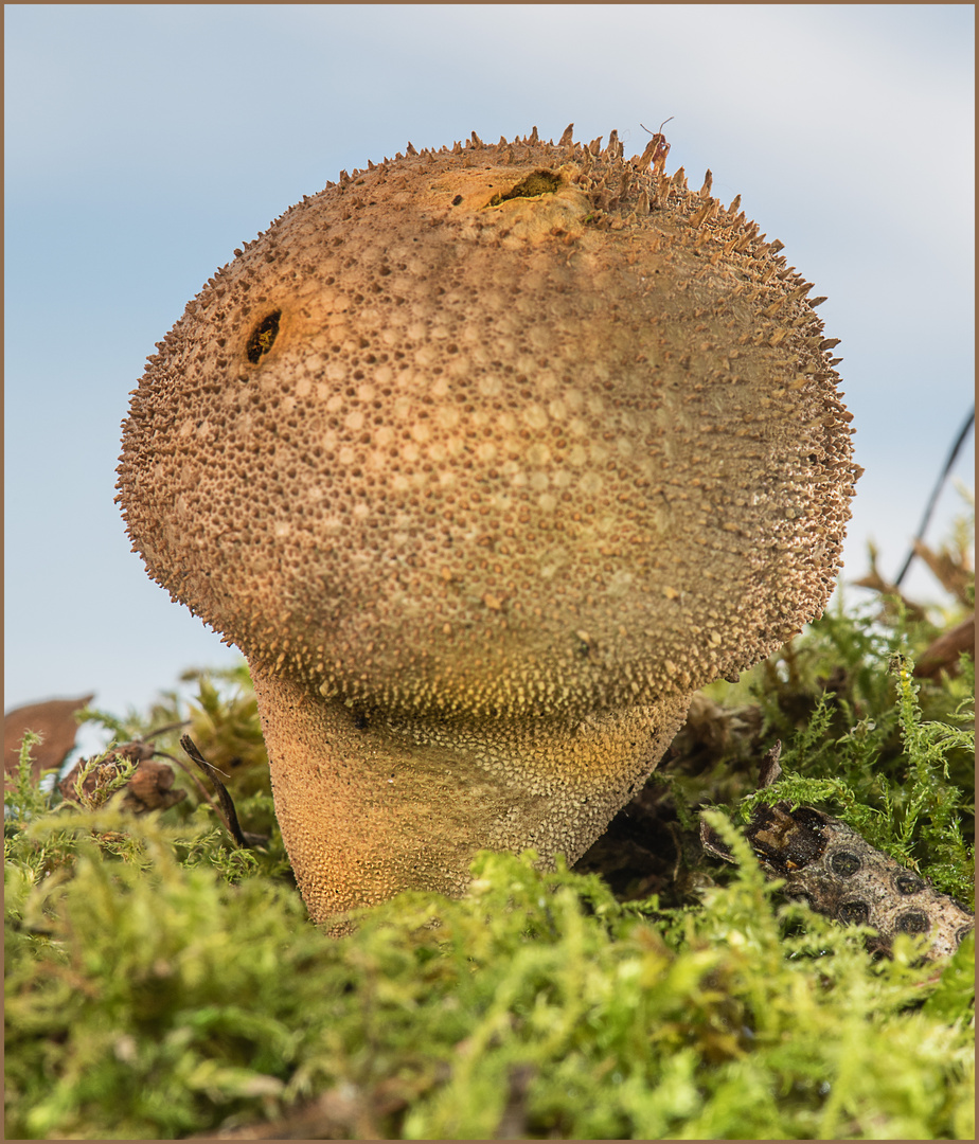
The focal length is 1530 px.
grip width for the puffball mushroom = 4.4 centimeters
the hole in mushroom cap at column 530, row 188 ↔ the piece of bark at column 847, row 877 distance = 4.5 centimeters
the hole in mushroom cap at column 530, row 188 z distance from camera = 8.7 centimeters
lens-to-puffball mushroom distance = 7.9 centimeters
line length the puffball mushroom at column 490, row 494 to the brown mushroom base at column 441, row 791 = 2.1 centimeters
